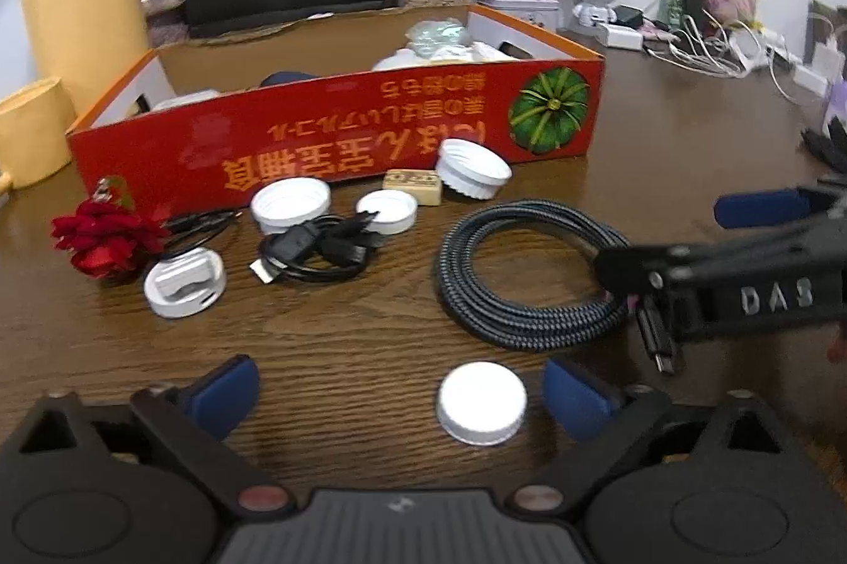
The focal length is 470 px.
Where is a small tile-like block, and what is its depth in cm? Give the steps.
Position in the image: (413, 185)
Endpoints: (383, 188), (443, 188)
Size in the image = 443 - 383 = 60 px
True size ≈ 3.2 cm
Depth = focal length · true size / size in the image = 470 · 3.2 / 60 = 25.1 cm
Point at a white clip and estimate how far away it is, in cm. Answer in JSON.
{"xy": [185, 284], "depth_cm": 18.5}
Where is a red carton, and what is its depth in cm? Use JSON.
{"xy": [339, 136], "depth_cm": 25.0}
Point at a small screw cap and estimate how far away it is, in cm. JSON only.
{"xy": [482, 402], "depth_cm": 14.8}
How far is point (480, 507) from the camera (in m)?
0.058
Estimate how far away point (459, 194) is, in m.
0.265
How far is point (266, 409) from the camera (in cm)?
15.8
